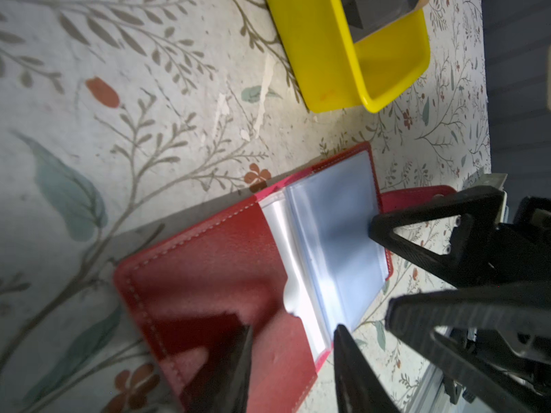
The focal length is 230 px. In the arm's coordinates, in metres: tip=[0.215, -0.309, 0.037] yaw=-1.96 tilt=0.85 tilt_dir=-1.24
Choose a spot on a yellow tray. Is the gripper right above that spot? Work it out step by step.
Yellow tray: at (347, 75)
Where the gripper would land: (264, 325)
Offset right in the picture ≈ 0.020 m
Offset up in the picture ≈ 0.105 m
Picture right, in the arm's axes = (cos(yaw), sin(yaw)) = (cos(-1.96), sin(-1.96)) = (-0.379, -0.925)
Picture up, in the arm's axes = (-sin(yaw), cos(yaw)) = (0.925, -0.379)
Move = offset right · picture right + offset up · picture up = 0.020 · (-0.379, -0.925) + 0.105 · (0.925, -0.379) = (0.090, -0.058) m
Target = tip + move = (0.215, -0.309) + (0.090, -0.058) = (0.305, -0.367) m
Distance to move = √(0.090² + (-0.058)²) = 0.107 m
Lined up (within 0.02 m)? 0.107 ≥ 0.02, so no
